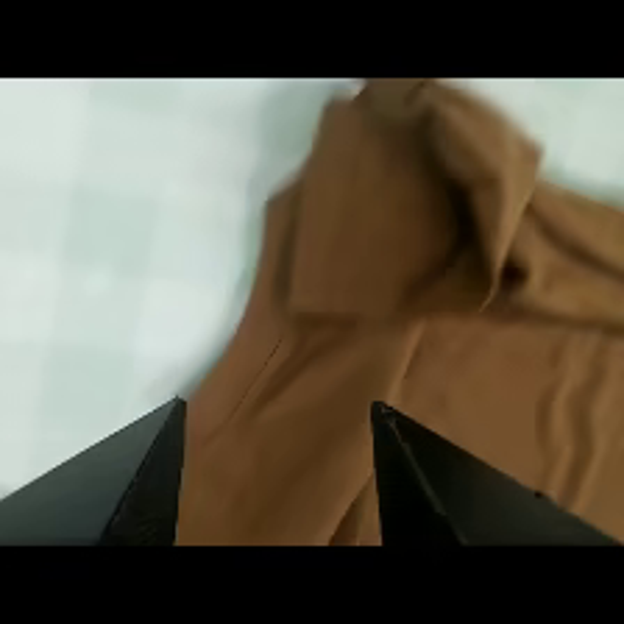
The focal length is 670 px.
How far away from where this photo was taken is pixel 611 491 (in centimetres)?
43.5

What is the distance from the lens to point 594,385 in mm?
419

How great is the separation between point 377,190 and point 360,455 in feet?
0.44

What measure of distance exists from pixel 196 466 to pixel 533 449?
21.6 cm

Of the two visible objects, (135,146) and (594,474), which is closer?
(135,146)

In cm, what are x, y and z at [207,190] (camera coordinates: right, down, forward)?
(-3.9, -6.1, 31.1)

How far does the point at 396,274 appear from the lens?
0.35 metres

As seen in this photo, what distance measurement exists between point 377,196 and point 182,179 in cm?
9.8

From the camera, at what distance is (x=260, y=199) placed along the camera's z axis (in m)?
0.32

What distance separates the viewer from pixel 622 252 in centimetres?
39.6

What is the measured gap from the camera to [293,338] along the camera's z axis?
1.114ft

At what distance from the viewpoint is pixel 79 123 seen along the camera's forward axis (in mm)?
283

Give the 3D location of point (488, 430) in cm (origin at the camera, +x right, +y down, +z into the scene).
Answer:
(11.9, 6.5, 40.3)

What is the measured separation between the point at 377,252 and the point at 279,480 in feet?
0.42

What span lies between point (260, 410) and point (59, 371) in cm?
9.8

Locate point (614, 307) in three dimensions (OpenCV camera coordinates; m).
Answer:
(0.196, -0.009, 0.406)

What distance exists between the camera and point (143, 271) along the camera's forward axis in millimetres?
308

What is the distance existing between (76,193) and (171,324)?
0.241 ft

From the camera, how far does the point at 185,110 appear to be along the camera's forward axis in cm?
29.9
